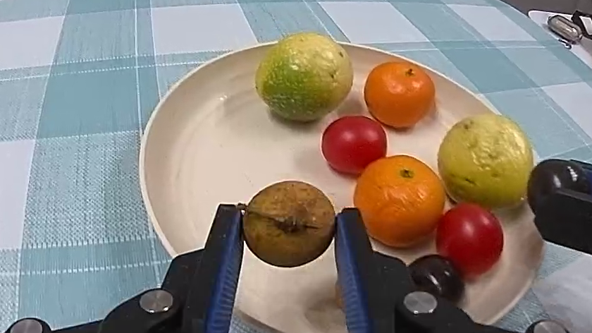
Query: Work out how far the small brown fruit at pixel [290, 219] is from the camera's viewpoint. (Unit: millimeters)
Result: 112 mm
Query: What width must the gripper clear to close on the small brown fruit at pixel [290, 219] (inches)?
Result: 1.0 in
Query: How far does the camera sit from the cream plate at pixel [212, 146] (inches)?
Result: 8.6 in
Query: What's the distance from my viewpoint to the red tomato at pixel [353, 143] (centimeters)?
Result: 20.3 cm
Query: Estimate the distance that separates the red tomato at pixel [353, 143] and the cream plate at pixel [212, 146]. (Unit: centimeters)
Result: 7.1 cm
